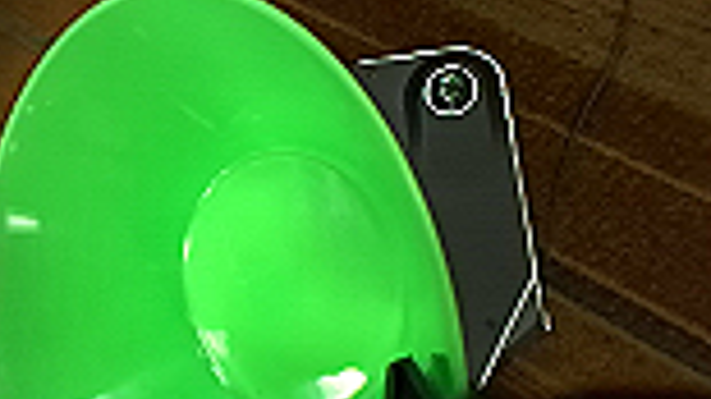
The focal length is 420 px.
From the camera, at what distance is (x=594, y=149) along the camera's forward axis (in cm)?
65.1

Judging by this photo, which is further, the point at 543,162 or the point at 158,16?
the point at 543,162

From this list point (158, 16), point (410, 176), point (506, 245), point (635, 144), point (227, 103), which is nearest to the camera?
point (410, 176)

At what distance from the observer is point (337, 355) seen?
163 millimetres

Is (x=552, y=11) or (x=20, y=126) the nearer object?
(x=20, y=126)

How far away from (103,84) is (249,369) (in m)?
0.128

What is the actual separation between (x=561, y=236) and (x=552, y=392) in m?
0.285

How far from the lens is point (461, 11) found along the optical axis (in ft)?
2.332

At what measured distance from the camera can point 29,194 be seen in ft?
0.536

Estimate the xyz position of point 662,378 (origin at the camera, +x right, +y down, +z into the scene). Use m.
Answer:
(0.462, 0.270, 0.617)

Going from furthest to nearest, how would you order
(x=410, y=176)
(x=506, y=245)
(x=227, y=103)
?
(x=506, y=245), (x=227, y=103), (x=410, y=176)

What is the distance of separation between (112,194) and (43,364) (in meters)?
0.073

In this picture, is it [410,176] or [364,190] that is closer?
[410,176]

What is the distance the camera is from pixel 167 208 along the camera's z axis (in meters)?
0.182

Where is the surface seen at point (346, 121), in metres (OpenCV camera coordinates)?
(-0.003, -0.024, 0.129)

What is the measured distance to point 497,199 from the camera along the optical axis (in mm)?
459

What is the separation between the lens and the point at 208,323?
18.5cm

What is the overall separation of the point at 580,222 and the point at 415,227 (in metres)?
0.633

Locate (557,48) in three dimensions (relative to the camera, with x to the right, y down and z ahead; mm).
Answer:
(328, -247, 668)

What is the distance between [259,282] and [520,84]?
24.99 inches

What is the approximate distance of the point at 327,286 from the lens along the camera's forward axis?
0.532 feet

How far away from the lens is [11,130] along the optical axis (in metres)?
0.159

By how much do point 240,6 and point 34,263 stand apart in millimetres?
133
